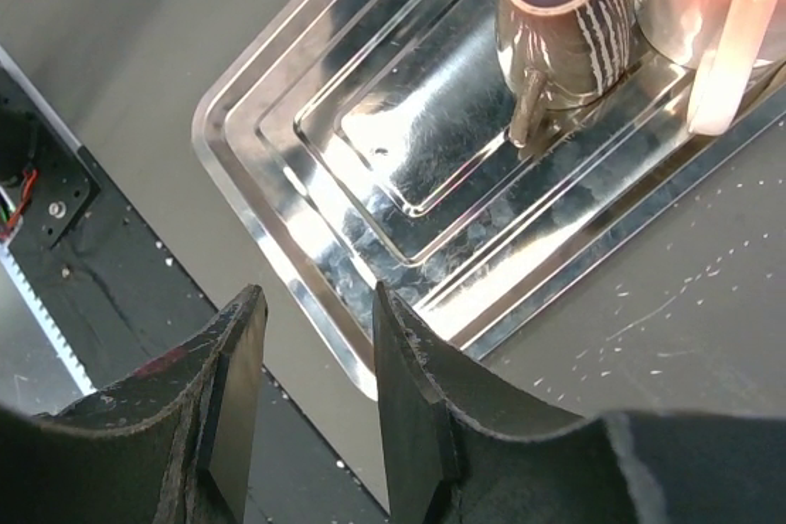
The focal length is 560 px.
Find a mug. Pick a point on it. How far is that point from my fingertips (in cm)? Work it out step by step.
Where the fingertips would meet: pixel (318, 298), depth ≈ 14.9 cm
Mug: pixel (564, 9), depth ≈ 22.6 cm
Forward = object depth − fingertip depth = 22.6 − 14.9 = 7.7 cm
Right of the fingertips ≈ 9.9 cm
Down from the fingertips ≈ -10.8 cm
Straight-line distance = √(forward² + right² + down²) = √(7.7² + 9.9² + (-10.8)²) = 16.6 cm
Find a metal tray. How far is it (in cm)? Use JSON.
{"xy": [350, 136], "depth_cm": 35.8}
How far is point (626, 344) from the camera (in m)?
0.275
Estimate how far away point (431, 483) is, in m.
0.069
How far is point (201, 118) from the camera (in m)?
0.405
